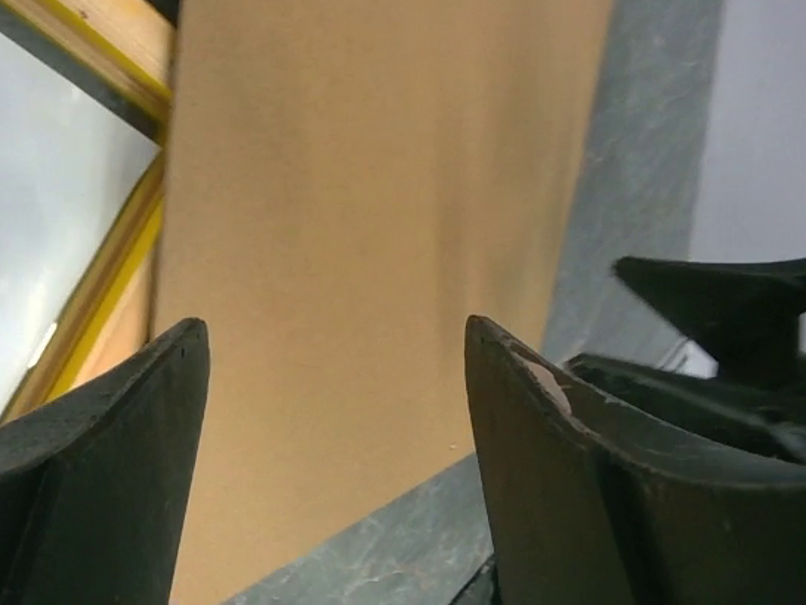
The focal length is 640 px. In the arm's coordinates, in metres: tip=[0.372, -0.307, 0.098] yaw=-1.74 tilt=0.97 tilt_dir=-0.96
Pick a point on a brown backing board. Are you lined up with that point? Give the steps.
Brown backing board: pixel (395, 17)
Spot straight below the gripper: (181, 275)
Error right in the picture: about 0.105 m
Error up in the picture: about 0.080 m
Picture right, in the arm's axes = (cos(yaw), sin(yaw)) = (cos(-1.74), sin(-1.74)) = (-0.168, -0.986)
Picture up, in the arm's axes = (-sin(yaw), cos(yaw)) = (0.986, -0.168)
Move = error right * picture right + error up * picture up = 0.105 * (-0.168, -0.986) + 0.080 * (0.986, -0.168) = (0.061, -0.117) m
New position = tip + move = (0.372, -0.307) + (0.061, -0.117) = (0.433, -0.424) m
Distance to move = sqrt(0.061^2 + (-0.117)^2) = 0.132 m
Lined up (within 0.02 m)? 0.132 >= 0.02, so no
